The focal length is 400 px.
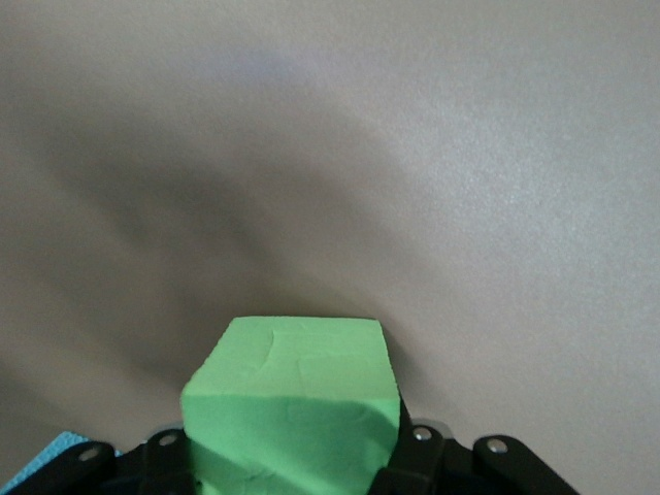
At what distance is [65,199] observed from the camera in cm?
16.3

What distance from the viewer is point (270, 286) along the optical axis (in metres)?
0.163

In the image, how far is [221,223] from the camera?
0.159 metres

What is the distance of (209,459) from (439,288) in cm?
9.9

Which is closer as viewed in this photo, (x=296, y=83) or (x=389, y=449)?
(x=389, y=449)

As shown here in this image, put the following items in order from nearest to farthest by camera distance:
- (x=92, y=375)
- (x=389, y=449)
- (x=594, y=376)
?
1. (x=389, y=449)
2. (x=594, y=376)
3. (x=92, y=375)

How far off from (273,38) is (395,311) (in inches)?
4.44

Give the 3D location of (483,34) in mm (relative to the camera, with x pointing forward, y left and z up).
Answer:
(137, -52, 75)

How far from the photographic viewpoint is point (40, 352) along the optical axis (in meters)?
0.179

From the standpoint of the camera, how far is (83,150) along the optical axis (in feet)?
0.520

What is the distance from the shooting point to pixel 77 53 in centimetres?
15.1

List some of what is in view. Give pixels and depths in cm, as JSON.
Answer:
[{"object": "green block", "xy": [291, 407], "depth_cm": 10.5}]

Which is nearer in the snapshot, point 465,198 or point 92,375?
point 465,198

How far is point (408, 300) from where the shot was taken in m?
0.159

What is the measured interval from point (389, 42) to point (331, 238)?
0.074 m

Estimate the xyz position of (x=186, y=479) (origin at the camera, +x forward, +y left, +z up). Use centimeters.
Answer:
(8.8, 3.3, -5.1)

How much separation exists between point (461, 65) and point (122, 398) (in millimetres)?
198

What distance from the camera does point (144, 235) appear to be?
6.43 inches
